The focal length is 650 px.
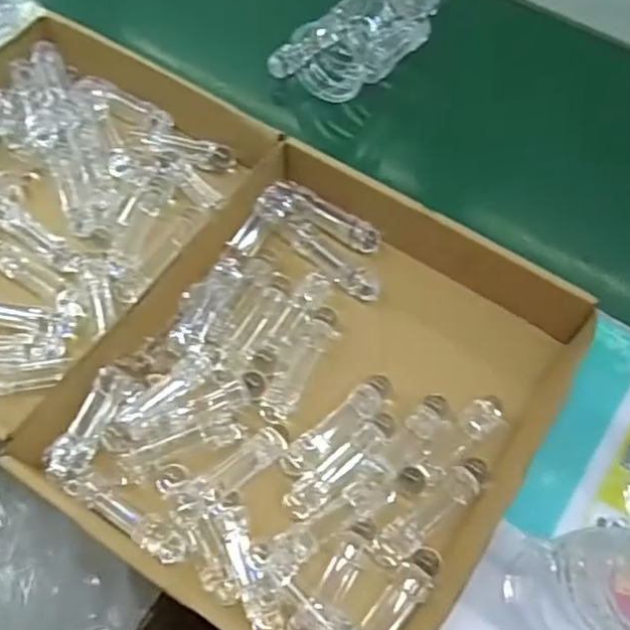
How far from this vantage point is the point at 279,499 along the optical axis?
43.2 cm

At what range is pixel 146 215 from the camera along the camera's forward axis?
540 mm

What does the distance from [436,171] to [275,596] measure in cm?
90.9

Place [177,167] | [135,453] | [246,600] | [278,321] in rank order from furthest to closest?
1. [177,167]
2. [278,321]
3. [135,453]
4. [246,600]

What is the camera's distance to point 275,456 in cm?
44.3

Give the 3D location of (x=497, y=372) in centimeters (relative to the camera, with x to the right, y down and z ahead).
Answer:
(13.7, 4.3, 47.8)

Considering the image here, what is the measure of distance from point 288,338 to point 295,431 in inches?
2.72

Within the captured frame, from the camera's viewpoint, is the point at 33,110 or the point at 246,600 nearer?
the point at 246,600

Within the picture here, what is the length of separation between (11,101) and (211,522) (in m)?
0.404

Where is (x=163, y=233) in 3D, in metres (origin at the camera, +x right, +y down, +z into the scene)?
(-0.123, -0.065, 0.531)

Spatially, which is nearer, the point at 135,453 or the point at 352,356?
the point at 135,453

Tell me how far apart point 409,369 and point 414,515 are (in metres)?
0.115

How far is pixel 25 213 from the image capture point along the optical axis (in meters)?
0.543

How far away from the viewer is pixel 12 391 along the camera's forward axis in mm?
478

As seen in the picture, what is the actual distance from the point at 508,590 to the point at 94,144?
48.3 cm

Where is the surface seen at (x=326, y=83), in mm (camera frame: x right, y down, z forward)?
(11, -217, 617)

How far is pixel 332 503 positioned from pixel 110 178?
1.087 ft

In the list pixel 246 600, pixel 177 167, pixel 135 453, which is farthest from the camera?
pixel 177 167

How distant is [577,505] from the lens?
438mm

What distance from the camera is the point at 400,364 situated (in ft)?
1.630

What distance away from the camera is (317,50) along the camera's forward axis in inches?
23.80

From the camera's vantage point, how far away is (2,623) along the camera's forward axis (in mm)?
567

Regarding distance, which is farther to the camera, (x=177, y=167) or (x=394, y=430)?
(x=177, y=167)
